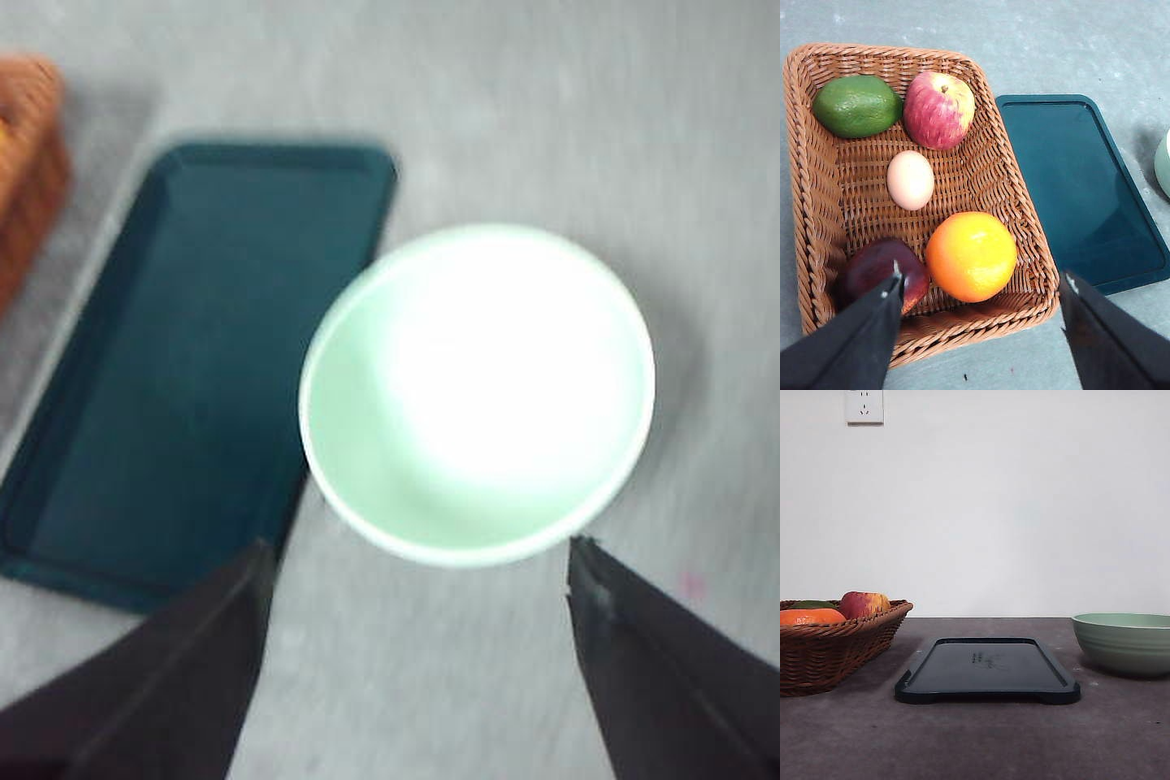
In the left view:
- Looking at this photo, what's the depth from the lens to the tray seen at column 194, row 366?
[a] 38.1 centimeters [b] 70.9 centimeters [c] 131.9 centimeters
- [a] 38.1 centimeters
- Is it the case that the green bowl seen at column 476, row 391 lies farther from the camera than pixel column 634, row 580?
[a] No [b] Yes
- [b] Yes
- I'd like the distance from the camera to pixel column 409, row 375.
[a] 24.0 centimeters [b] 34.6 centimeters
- [b] 34.6 centimeters
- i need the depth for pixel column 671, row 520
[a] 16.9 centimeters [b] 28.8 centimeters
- [b] 28.8 centimeters
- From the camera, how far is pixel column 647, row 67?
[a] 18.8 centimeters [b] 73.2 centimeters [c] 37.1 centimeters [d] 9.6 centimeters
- [c] 37.1 centimeters
